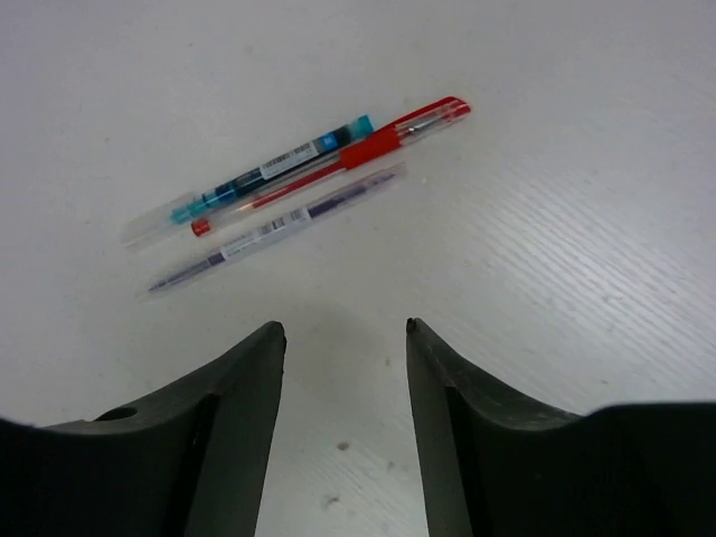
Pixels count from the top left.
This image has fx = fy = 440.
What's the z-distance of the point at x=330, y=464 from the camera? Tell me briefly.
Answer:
8.5 inches, roughly.
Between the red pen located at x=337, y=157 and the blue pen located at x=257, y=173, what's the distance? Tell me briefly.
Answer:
It's about 1.6 inches.
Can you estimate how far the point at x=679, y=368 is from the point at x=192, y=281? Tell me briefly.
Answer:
approx 9.3 inches
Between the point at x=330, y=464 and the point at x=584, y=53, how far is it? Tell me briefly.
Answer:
I get 9.2 inches.
